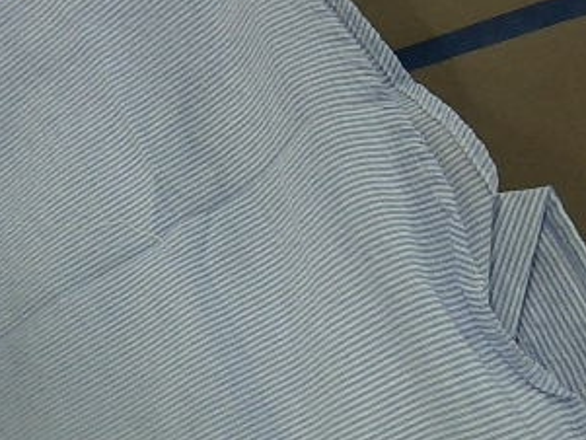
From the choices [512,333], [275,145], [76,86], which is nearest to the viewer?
[512,333]

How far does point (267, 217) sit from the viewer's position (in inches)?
13.50

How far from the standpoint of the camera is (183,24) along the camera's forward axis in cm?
35.7

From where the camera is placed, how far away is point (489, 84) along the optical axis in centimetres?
34.0

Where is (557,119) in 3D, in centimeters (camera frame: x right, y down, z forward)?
(9.7, -3.7, 33.0)

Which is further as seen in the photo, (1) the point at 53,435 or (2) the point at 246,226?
(1) the point at 53,435

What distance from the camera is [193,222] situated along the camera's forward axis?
357 millimetres

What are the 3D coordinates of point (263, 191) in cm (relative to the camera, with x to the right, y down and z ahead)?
(-1.1, -1.1, 34.4)

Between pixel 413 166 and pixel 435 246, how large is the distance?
0.03 metres

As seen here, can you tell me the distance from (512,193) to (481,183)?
0.01 m

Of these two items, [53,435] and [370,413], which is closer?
[370,413]

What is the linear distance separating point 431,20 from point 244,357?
0.15m

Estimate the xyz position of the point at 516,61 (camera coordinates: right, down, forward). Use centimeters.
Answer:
(8.3, -5.9, 33.7)

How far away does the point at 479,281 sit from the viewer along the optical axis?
1.038 ft

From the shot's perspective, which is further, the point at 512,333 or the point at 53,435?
the point at 53,435

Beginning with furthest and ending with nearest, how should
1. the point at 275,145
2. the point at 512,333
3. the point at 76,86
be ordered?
1. the point at 76,86
2. the point at 275,145
3. the point at 512,333

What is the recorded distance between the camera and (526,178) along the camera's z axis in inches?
13.11

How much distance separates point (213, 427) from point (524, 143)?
0.16 meters

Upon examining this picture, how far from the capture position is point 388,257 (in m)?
0.32

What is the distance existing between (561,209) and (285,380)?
0.389 ft

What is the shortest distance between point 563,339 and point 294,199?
10.9 centimetres

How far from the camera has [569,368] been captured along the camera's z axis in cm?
31.1

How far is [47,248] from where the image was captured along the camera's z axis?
38.2cm
